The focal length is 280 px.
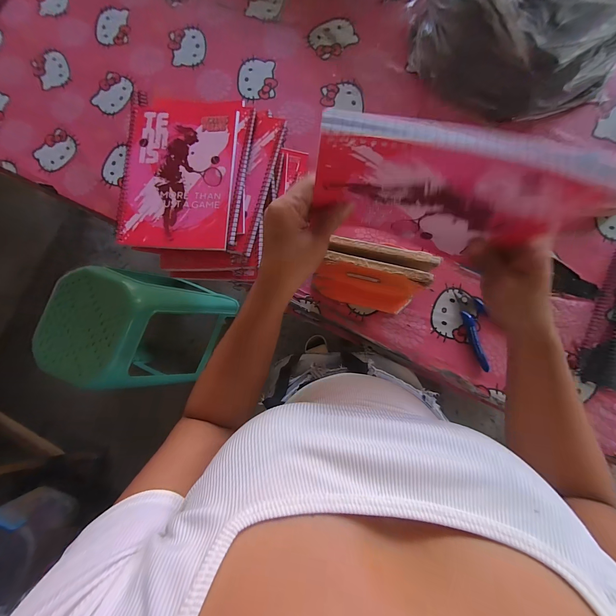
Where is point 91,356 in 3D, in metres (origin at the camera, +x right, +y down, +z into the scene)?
(-0.597, 0.134, 0.761)

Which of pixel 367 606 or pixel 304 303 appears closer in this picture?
pixel 367 606

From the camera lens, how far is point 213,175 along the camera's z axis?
37.3 centimetres

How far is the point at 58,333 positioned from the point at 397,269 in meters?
0.929

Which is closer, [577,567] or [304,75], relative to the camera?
[577,567]

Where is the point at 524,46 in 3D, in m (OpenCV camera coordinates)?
(0.285, -0.345, 0.364)

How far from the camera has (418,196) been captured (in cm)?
22.9

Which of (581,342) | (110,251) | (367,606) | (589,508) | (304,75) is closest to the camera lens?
(367,606)

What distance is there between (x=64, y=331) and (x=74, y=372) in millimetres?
116

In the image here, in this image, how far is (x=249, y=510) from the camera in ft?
0.498

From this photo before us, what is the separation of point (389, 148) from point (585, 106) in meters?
0.537

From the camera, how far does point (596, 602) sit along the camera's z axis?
0.407 ft

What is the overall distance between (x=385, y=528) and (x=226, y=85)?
26.05 inches

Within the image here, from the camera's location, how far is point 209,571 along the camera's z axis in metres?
0.130

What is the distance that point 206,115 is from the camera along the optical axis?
0.384 m

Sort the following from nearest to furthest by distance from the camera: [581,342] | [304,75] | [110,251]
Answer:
[581,342] → [304,75] → [110,251]

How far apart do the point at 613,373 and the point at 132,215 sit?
71.2 cm

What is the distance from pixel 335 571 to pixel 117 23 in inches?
34.94

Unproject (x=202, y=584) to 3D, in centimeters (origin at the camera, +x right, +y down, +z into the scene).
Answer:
(-4.8, 12.6, 12.6)

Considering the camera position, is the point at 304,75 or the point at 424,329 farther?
the point at 304,75

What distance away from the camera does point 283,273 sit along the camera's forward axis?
0.252 metres

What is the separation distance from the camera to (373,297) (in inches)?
17.26

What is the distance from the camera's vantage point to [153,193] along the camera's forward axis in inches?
14.75
